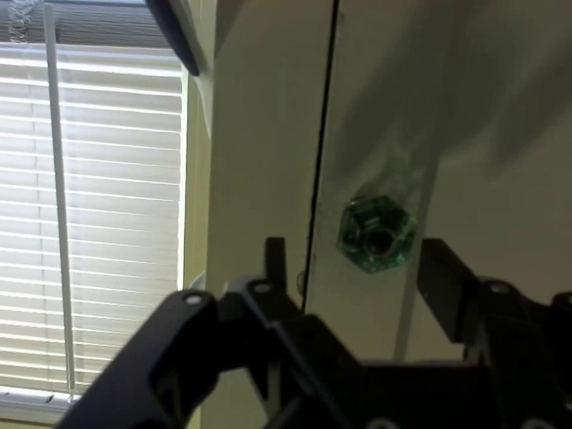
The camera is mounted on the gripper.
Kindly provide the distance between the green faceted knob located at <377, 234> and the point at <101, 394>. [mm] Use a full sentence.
Between the green faceted knob located at <377, 234> and the point at <101, 394>, the distance is 124mm.
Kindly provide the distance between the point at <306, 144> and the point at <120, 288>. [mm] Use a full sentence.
Between the point at <306, 144> and the point at <120, 288>, the distance is 444mm.
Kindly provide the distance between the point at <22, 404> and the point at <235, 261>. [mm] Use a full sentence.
Between the point at <22, 404> and the point at <235, 261>, the distance is 576mm.
